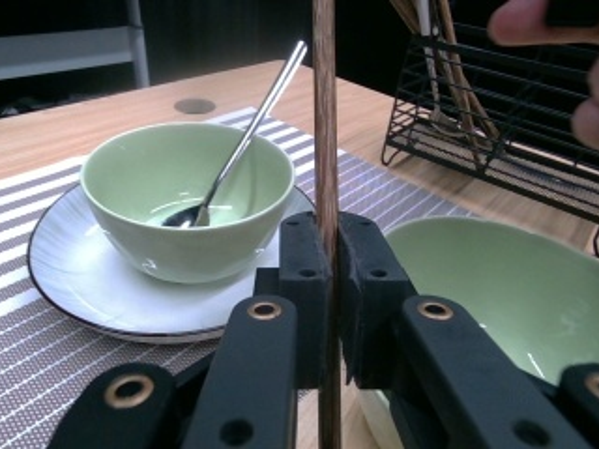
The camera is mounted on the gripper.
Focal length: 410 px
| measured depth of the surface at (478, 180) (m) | 0.472 |
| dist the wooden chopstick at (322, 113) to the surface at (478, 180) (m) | 0.414 |
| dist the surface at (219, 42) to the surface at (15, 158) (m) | 2.105 |
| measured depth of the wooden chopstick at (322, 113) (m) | 0.110 |
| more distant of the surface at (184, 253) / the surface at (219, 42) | surface at (219, 42) |
